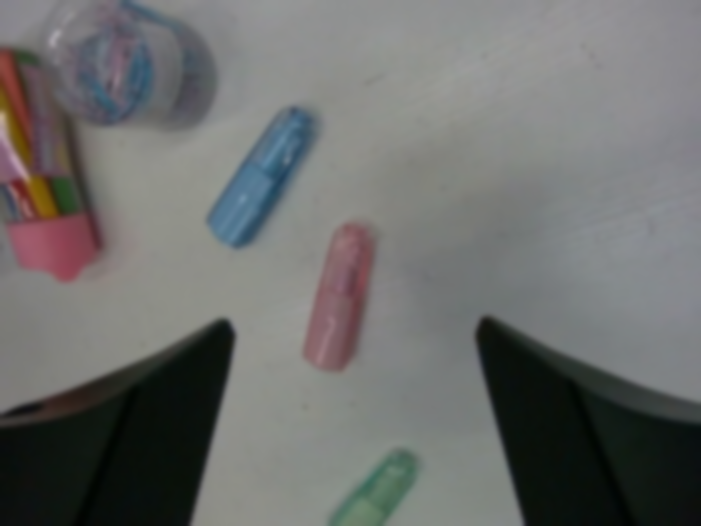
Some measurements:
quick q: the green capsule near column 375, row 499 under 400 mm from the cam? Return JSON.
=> {"result": true}
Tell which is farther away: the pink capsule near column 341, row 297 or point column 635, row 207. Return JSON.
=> {"result": "pink capsule near column 341, row 297"}
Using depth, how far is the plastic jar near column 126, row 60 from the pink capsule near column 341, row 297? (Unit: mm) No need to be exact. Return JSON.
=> {"result_mm": 150}
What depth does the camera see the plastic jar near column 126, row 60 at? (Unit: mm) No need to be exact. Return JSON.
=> {"result_mm": 193}
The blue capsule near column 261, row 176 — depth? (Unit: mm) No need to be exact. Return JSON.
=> {"result_mm": 224}
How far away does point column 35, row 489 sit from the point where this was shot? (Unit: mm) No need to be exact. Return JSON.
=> {"result_mm": 60}
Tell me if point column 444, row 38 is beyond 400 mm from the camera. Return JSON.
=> {"result": false}
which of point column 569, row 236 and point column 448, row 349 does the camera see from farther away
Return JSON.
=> {"result": "point column 448, row 349"}
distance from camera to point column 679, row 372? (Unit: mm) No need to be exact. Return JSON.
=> {"result_mm": 205}
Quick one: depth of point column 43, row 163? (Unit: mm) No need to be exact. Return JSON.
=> {"result_mm": 242}
